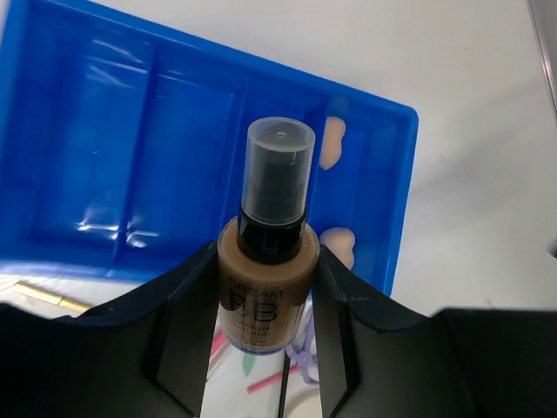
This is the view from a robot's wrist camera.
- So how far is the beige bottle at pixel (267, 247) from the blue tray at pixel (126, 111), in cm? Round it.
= 28
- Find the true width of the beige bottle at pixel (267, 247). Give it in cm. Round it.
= 3
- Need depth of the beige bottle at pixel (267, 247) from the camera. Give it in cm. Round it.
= 11
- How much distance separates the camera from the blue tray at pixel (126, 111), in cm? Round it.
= 32
